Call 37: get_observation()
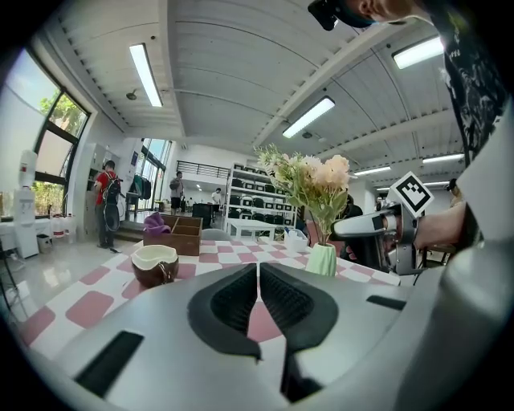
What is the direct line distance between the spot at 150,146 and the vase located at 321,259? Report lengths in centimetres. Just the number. 641
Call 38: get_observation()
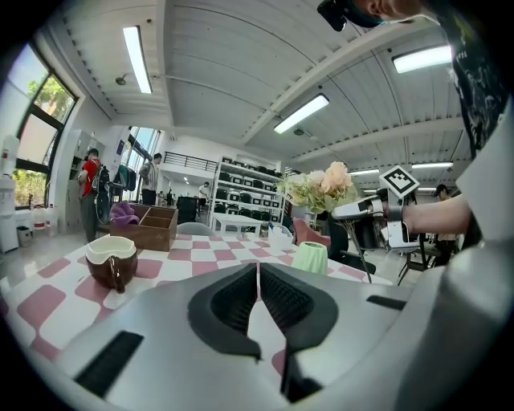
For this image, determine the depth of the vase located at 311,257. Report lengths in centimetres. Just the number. 14
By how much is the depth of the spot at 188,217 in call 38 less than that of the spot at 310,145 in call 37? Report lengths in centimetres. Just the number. 48
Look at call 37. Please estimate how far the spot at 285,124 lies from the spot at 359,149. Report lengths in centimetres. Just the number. 228
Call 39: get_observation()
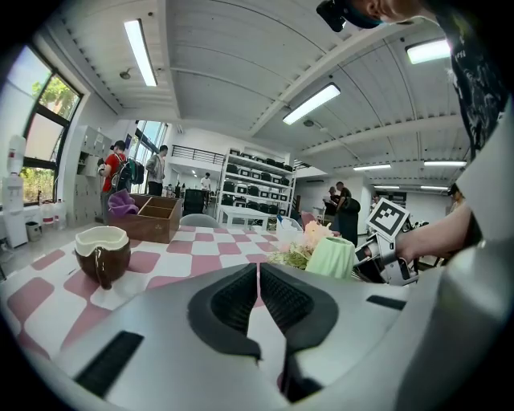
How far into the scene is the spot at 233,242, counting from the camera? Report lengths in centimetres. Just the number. 39
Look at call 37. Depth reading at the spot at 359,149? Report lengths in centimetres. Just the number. 262
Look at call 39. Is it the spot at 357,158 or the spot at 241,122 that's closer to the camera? spot at 241,122
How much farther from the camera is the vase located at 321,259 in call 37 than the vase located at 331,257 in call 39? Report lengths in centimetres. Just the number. 8
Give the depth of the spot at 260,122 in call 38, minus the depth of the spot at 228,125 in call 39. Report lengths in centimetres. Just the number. -63
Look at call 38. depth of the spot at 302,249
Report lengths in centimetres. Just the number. 15
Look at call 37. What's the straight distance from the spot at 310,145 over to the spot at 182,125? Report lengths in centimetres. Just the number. 329
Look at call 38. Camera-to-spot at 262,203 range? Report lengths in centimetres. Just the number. 325
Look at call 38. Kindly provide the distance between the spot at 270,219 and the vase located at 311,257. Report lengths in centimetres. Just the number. 333
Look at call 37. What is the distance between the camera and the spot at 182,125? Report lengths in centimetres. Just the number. 221
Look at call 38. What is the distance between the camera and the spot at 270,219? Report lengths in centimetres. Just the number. 344
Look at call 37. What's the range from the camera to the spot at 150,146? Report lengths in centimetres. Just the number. 381
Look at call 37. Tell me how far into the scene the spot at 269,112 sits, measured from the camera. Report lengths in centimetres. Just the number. 205
